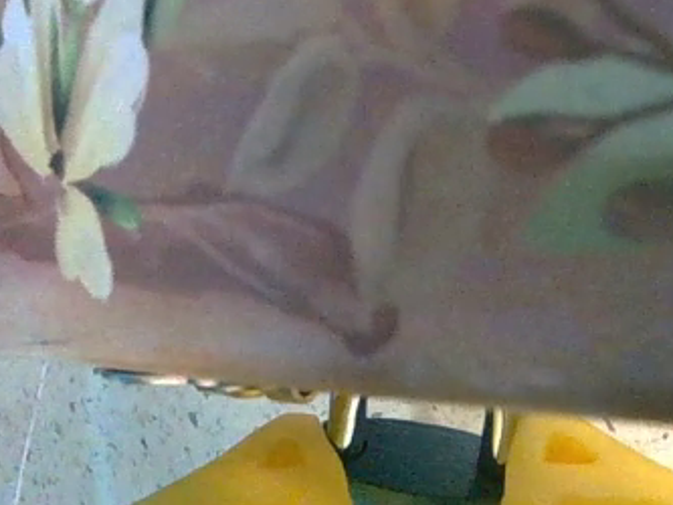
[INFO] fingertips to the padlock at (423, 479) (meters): 0.008
